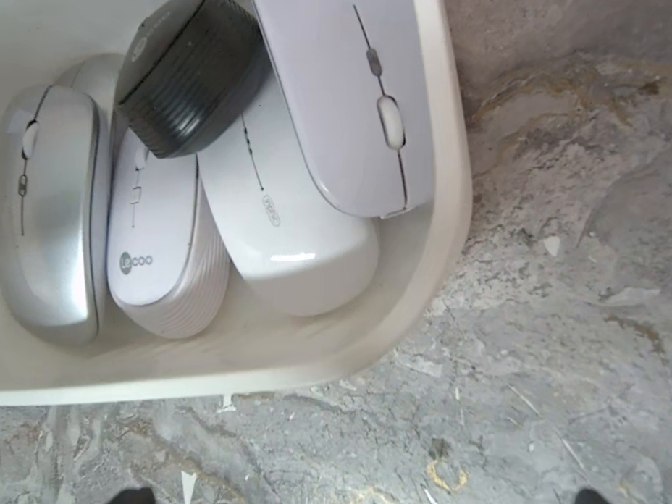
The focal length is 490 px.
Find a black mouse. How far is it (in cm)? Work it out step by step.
Pixel: (187, 72)
Edge pixels: (128, 128), (250, 13)
Span in the image = √((250 - 128)² + (128 - 13)²) = 168 px
True span ≈ 5.6 cm
Depth = focal length · true span / span in the image = 490 · 5.6 / 168 = 16.3 cm
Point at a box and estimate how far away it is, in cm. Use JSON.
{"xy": [446, 109], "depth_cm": 11.0}
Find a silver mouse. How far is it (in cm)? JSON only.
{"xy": [45, 215], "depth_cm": 22.5}
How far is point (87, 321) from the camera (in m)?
0.22
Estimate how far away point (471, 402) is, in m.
0.17
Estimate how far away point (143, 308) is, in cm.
20.4
